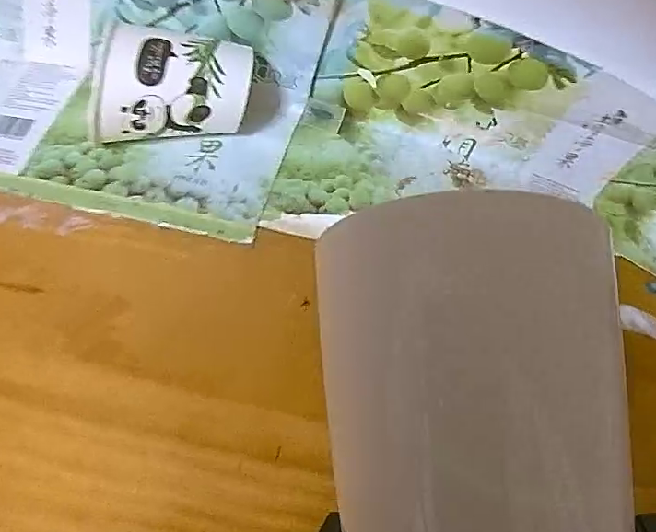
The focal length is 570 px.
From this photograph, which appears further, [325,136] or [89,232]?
[325,136]

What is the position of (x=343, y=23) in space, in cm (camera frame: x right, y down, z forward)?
(0.1, -13.6, 30.0)

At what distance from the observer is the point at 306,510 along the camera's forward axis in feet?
0.766

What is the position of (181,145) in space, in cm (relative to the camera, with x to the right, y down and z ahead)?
(-8.9, -7.2, 32.5)

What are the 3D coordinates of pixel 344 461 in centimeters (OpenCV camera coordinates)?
(0.2, 3.1, 8.8)

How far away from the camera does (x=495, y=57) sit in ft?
0.973

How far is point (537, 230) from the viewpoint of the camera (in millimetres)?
80

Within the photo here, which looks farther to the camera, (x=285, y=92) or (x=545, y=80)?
(x=285, y=92)

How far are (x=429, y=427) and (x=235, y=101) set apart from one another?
10.16 inches

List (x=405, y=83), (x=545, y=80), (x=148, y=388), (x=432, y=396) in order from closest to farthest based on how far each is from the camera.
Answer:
(x=432, y=396), (x=148, y=388), (x=545, y=80), (x=405, y=83)

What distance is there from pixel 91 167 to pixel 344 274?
0.883ft

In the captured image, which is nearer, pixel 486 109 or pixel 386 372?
pixel 386 372

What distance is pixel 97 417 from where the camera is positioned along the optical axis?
0.786 ft

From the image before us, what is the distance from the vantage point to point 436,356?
0.077 meters

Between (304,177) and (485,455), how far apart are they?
0.268 meters

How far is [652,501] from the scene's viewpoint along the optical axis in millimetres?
259

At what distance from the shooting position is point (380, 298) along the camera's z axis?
8.2cm

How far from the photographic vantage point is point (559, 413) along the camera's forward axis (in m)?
0.076

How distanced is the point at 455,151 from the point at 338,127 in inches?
3.07

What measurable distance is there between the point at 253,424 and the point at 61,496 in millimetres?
97

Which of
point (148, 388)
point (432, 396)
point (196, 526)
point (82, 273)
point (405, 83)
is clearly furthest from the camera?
point (405, 83)

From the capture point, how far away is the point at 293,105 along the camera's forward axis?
0.349 m

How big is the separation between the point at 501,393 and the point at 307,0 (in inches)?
10.52
